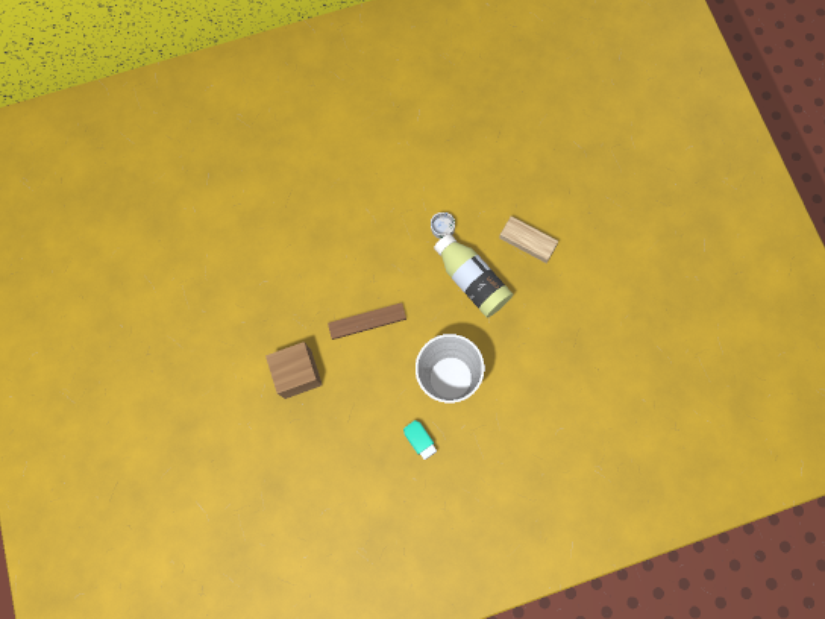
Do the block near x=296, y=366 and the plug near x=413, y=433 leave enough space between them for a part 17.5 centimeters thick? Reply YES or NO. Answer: NO
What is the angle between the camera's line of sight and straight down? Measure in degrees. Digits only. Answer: 14
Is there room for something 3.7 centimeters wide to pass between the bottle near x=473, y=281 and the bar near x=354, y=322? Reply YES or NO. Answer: YES
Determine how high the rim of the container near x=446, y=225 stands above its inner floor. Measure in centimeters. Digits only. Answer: 1.6
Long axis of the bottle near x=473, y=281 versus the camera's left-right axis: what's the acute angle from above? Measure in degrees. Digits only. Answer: 50
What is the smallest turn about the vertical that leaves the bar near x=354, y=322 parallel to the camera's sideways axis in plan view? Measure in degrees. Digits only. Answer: 15
